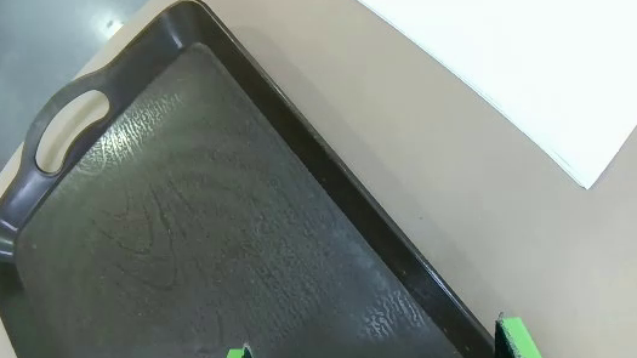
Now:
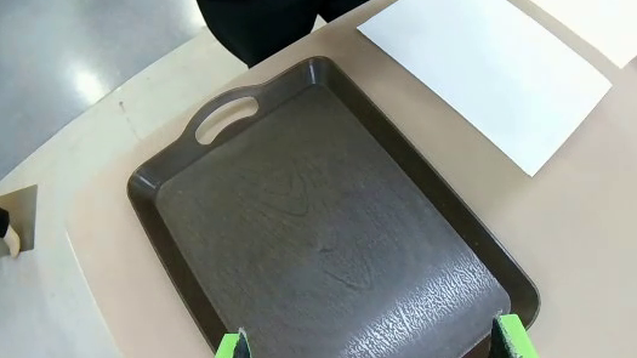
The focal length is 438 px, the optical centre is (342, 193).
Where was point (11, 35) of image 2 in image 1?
[5, 8]
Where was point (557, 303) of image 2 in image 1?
out of view
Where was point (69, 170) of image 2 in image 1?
hidden
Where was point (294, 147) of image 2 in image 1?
[155, 166]
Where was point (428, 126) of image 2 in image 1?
[384, 99]
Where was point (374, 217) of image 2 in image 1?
[279, 295]
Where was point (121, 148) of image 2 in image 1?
hidden
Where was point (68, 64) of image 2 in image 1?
[60, 26]
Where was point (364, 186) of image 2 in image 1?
[262, 234]
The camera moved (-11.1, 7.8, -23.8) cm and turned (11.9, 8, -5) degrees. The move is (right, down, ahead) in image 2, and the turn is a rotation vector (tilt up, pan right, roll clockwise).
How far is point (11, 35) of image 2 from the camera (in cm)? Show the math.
In image 1: (5, 8)
Lens distortion: too large to triangulate
Depth ≈ 195.1 cm
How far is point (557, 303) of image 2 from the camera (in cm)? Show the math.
In image 1: out of view, so can't triangulate
Depth ≈ 41.9 cm
